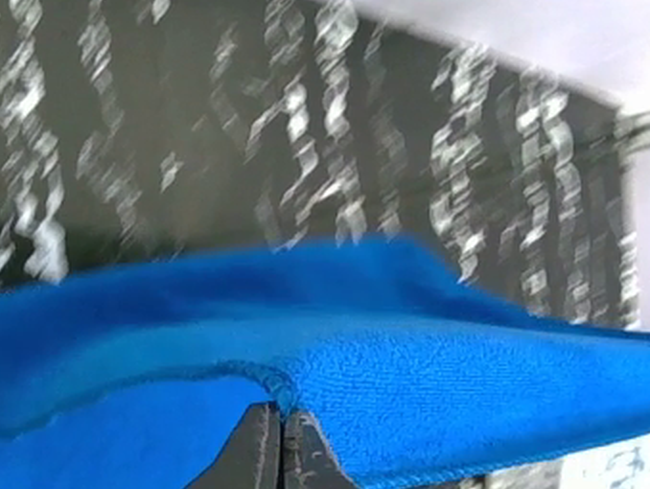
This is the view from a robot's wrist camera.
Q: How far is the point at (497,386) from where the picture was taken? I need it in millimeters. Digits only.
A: 220
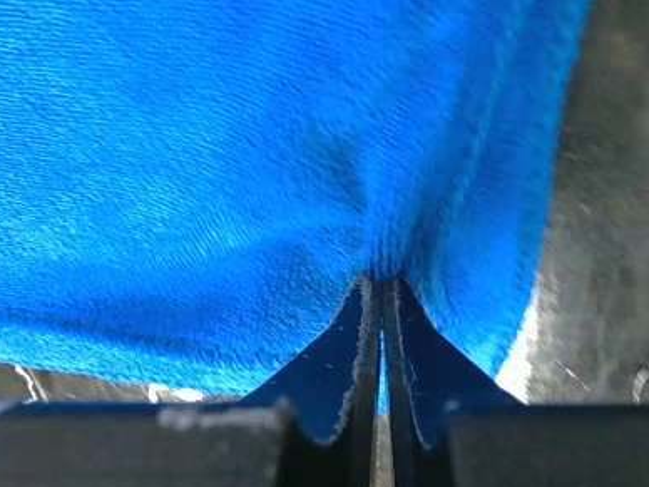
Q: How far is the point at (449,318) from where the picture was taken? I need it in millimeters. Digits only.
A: 151
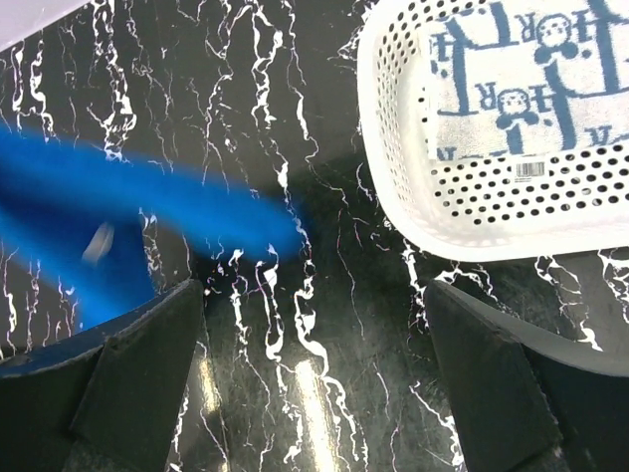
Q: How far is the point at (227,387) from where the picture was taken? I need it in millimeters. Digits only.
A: 417
